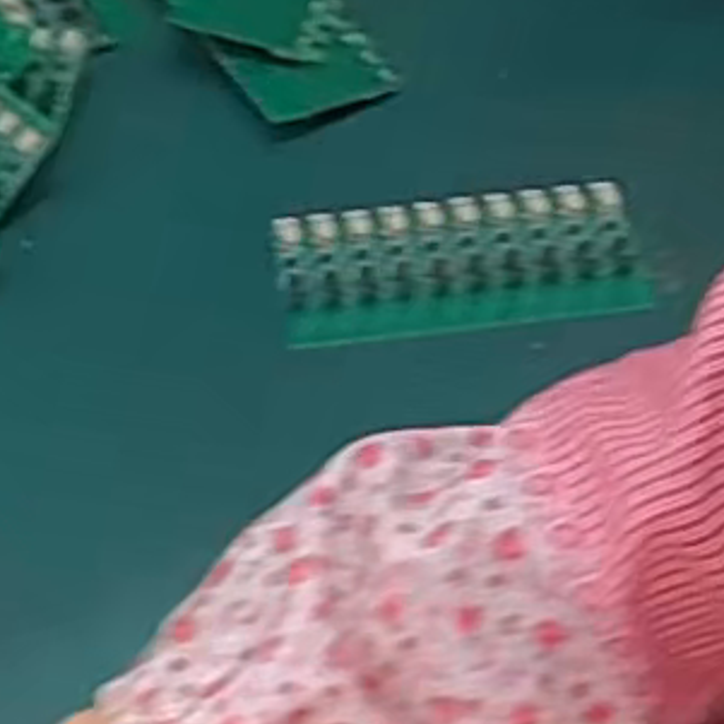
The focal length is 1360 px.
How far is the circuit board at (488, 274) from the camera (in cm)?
52.5
